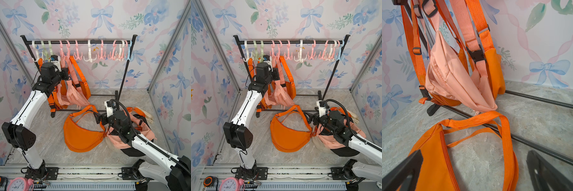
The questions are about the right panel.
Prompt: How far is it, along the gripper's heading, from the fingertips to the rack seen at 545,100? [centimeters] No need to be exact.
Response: 30

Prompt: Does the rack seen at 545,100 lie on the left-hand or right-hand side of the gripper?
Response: right

